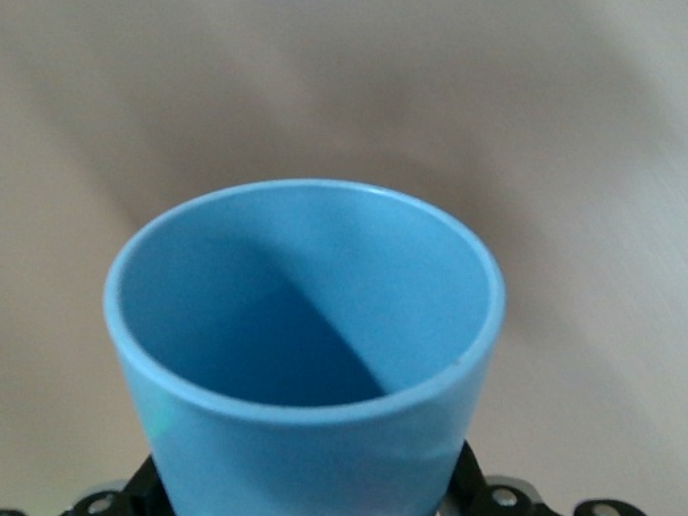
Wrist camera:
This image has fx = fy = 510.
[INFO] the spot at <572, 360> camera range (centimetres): 20.2
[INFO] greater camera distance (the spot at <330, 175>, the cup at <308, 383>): spot at <330, 175>
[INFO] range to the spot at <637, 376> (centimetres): 19.4
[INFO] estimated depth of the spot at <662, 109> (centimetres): 17.0
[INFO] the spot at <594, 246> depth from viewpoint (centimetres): 18.9
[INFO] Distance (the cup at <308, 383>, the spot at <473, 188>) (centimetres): 9.8
